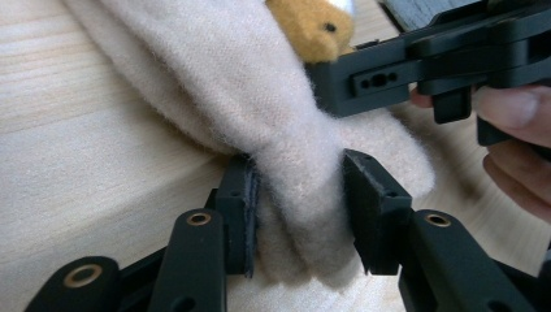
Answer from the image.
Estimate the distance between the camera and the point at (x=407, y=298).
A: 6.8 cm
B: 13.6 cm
A

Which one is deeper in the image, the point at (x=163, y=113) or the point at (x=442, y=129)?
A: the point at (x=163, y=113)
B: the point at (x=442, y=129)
B

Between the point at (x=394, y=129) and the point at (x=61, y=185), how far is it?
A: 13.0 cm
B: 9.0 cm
A

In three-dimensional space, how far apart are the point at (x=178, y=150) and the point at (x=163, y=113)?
1.5 cm.

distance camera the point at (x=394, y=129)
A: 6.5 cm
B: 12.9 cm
B

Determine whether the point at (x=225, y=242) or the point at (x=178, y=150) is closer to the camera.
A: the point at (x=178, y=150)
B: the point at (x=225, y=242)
B

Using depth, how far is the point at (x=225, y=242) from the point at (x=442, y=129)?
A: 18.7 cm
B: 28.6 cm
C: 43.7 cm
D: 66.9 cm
A

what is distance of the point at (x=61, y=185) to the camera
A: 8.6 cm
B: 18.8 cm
A

